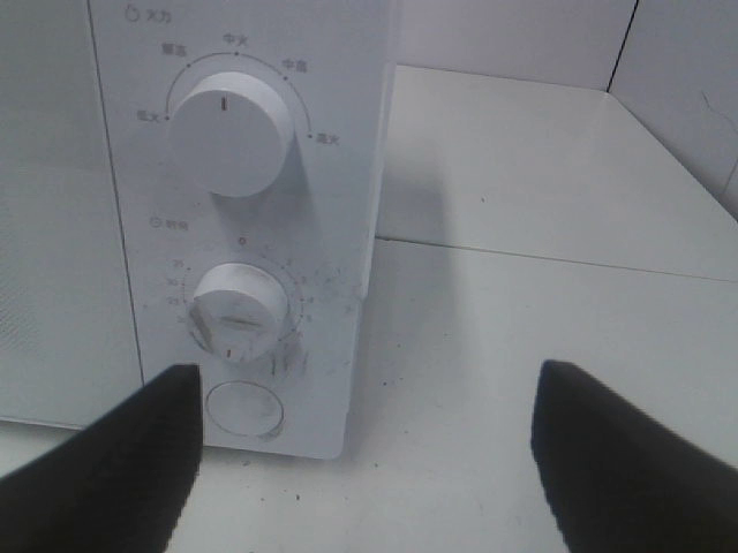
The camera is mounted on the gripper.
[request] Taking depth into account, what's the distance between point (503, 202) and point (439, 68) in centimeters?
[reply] 51.9cm
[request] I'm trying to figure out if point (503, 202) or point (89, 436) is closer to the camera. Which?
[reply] point (89, 436)
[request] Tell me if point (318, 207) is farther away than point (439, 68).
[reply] nope
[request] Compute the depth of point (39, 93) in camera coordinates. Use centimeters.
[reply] 19.8cm
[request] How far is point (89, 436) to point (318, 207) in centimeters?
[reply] 13.6cm
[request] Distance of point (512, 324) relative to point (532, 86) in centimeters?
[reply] 74.0cm
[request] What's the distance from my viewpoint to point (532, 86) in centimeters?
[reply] 104.9cm
